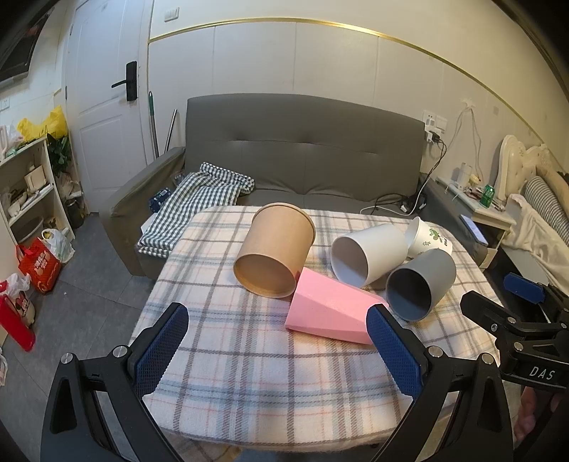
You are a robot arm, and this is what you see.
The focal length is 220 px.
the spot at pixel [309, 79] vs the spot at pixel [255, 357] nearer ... The spot at pixel [255, 357].
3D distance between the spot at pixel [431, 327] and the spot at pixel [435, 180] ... 118.5 centimeters.
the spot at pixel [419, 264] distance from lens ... 21.8 centimeters.
